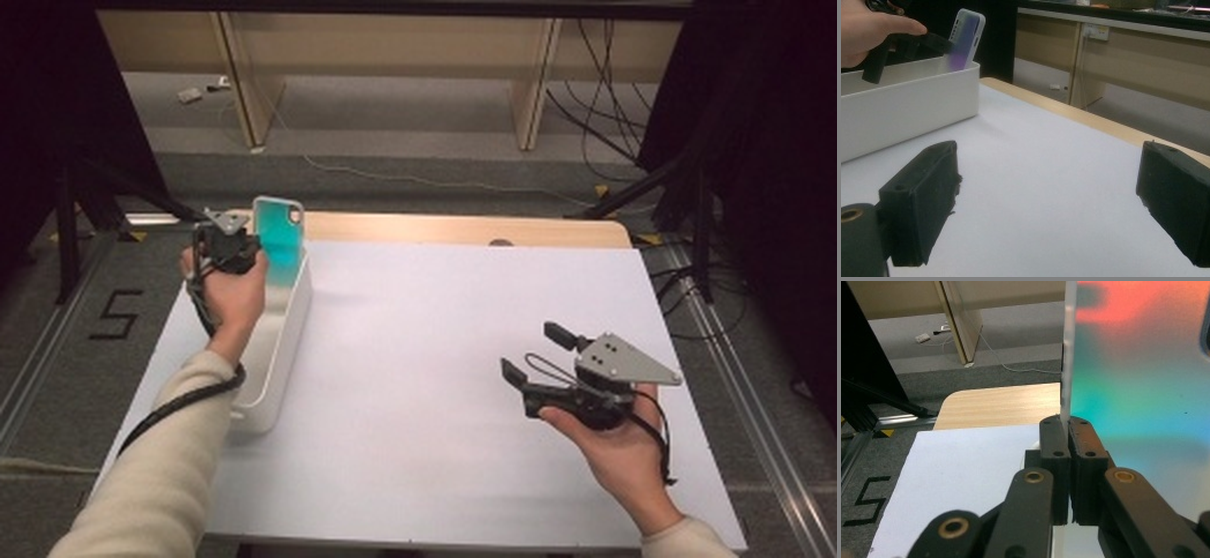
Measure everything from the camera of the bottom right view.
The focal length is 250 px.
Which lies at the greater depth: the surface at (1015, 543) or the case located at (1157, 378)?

case located at (1157, 378)

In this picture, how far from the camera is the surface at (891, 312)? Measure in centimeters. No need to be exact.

144

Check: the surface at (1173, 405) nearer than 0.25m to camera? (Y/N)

Y

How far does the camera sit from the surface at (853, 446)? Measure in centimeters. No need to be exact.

118

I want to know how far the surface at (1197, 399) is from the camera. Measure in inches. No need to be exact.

5

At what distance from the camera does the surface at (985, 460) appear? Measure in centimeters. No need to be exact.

25

